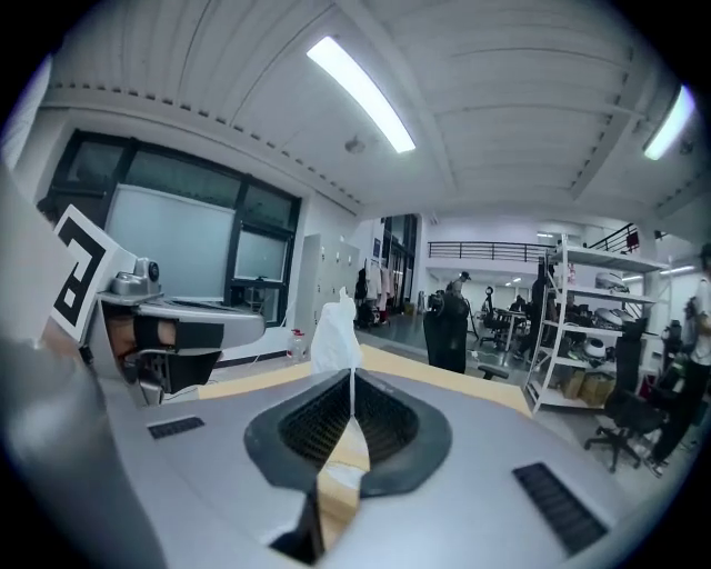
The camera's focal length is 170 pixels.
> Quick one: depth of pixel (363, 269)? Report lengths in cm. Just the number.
336.6
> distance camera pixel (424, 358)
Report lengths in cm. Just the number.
246.6
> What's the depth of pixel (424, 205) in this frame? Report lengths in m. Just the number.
2.488
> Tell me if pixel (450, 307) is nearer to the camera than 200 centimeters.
yes
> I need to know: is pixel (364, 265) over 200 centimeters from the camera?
yes
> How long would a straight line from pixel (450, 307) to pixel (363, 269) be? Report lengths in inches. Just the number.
93.9
